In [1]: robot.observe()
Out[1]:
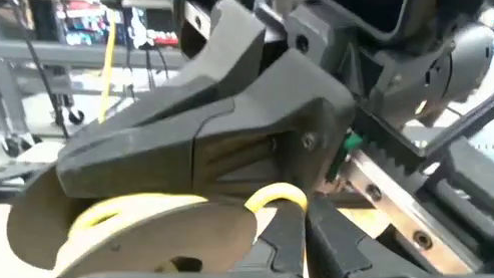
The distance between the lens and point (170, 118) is 10 centimetres.
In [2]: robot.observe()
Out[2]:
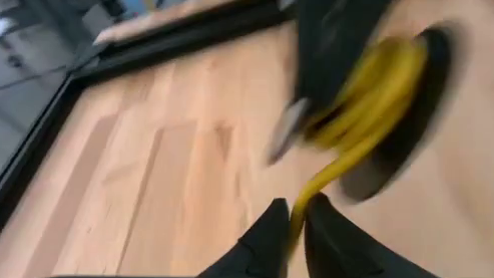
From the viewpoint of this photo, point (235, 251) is 7 centimetres away.
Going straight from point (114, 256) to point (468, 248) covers 23 centimetres.
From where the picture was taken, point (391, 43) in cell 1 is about 11 centimetres away.
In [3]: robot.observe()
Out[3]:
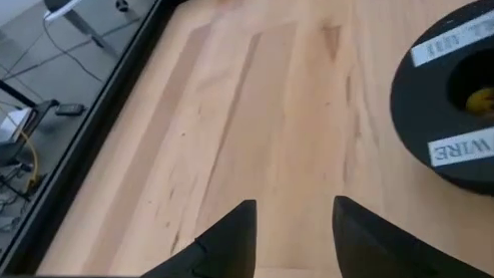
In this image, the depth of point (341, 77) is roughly 20 centimetres.
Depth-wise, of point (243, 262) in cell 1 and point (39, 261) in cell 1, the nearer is point (243, 262) in cell 1.
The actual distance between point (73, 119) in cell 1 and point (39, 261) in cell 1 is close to 289 centimetres.
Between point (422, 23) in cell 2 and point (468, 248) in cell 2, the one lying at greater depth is point (422, 23) in cell 2.
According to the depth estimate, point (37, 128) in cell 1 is 251 centimetres from the camera.
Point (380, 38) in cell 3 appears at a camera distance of 20 centimetres.
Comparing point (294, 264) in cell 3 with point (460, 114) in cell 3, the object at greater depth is point (294, 264) in cell 3.
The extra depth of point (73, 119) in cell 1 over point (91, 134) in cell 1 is 257 centimetres.
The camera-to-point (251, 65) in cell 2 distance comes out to 35 centimetres.
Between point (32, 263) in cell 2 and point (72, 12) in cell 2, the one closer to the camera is point (32, 263) in cell 2.
